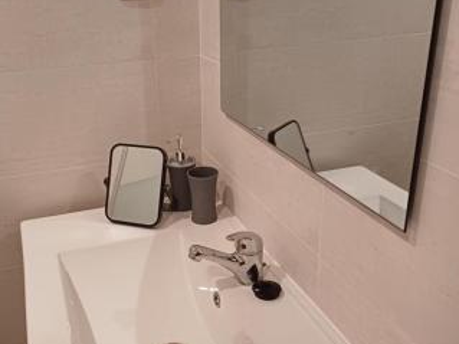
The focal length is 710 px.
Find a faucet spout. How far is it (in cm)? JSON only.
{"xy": [236, 258], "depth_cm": 125.7}
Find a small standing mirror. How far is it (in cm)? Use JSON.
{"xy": [135, 184], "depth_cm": 151.6}
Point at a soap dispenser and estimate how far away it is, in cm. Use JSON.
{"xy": [180, 177], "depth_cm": 150.2}
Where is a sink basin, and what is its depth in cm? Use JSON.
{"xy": [153, 318], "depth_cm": 133.9}
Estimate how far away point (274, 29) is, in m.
1.279
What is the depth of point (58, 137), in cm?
152.2
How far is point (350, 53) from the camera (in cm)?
107.1
